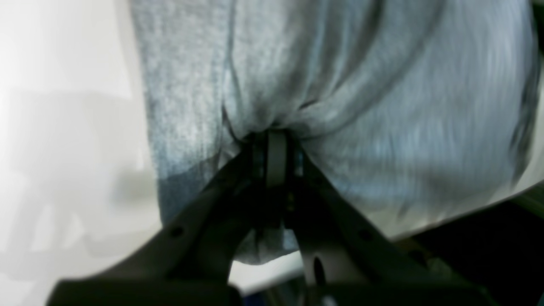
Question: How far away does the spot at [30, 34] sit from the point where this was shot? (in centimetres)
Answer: Roughly 8.6 centimetres from the viewpoint.

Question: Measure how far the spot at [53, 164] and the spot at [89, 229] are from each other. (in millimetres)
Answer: About 40 millimetres, straight-line.

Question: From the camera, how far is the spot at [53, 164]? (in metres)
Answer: About 0.106 metres from the camera.

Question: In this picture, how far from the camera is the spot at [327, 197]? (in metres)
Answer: Approximately 0.078 metres.

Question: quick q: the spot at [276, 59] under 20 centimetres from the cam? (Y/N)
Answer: Y

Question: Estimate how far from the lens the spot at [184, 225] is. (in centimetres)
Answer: It's about 6.5 centimetres away.

